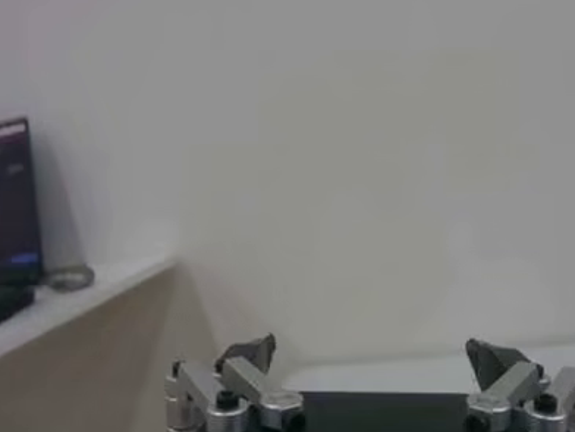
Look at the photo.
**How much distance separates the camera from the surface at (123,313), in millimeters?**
~860 millimeters

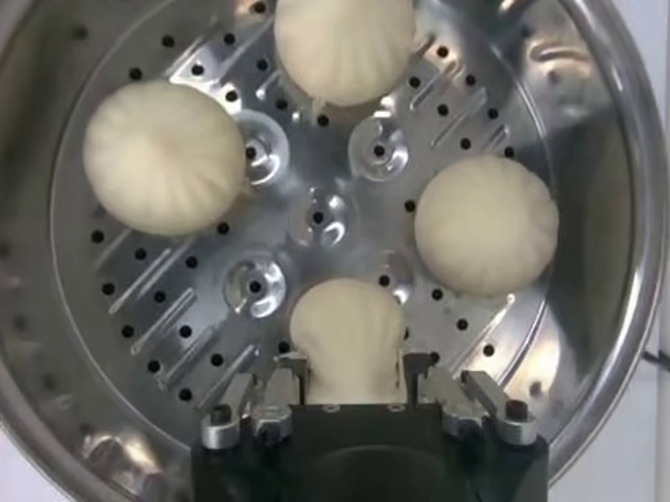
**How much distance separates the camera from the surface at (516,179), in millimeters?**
~219 millimeters

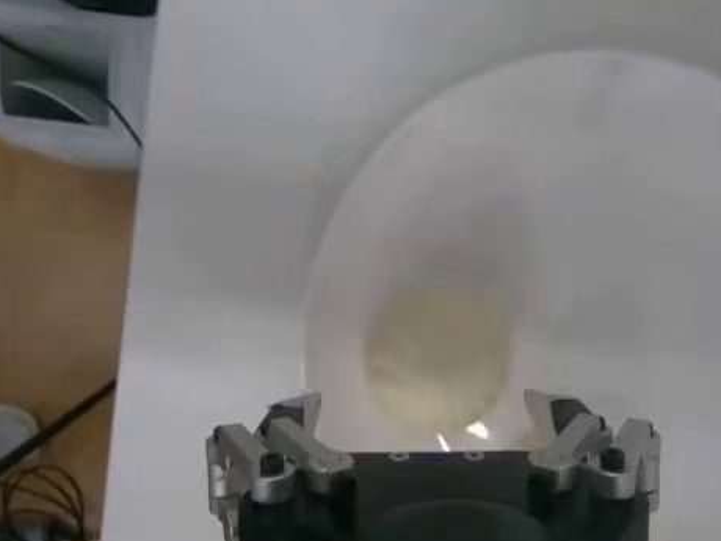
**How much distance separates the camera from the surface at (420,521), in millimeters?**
~130 millimeters

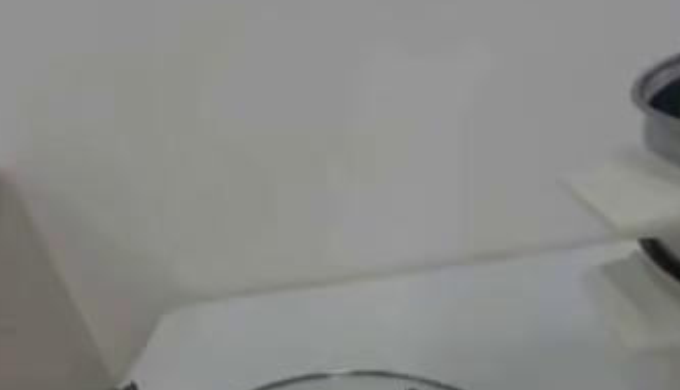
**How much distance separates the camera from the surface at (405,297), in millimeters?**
~671 millimeters

